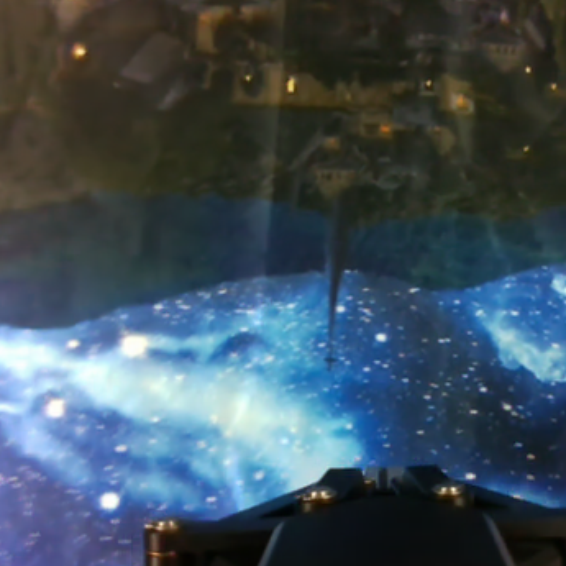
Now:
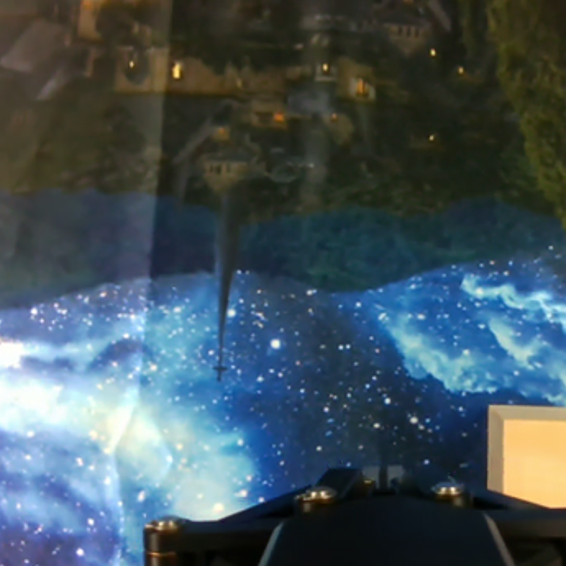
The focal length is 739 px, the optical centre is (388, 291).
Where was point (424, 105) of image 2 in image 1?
[518, 119]
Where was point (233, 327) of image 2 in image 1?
[342, 322]
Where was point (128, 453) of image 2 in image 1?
[247, 436]
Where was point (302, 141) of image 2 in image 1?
[407, 151]
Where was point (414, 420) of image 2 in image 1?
[507, 407]
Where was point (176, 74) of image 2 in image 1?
[290, 89]
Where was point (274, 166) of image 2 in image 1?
[381, 174]
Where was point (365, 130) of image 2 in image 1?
[464, 141]
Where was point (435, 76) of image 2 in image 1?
[530, 91]
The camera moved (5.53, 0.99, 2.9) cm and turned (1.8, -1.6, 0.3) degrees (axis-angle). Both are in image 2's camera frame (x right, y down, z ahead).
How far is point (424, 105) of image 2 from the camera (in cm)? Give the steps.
Same point in image 1: (518, 119)
Lens distortion: small
Without the rotation = (518, 119) rotated by (-1.8, 1.6, -0.3) degrees = (538, 142)
Shift in x = 538 − 424 = 114 px
Pixels from centre = 538 − 388 = 150 px
Depth = (focal length × move right − pixels from centre × move ahead) ÷ shift = (739 × 5.53 − 150 × 2.9) ÷ 114 = (4086.67 − 435) ÷ 114 = 3651.67 ÷ 114 = 32.0 cm
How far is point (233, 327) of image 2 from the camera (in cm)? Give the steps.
Same point in image 1: (342, 322)
Lens distortion: small
Without the rotation = (342, 322) rotated by (-1.8, 1.6, -0.3) degrees = (363, 345)
Shift in x = 363 − 233 = 130 px
Pixels from centre = 363 − 388 = -25 px
Depth = (focal length × move right − pixels from centre × move ahead) ÷ shift = (739 × 5.53 − (-25) × 2.9) ÷ 130 = (4086.67 − (-72.5)) ÷ 130 = 4159.17 ÷ 130 = 32.0 cm
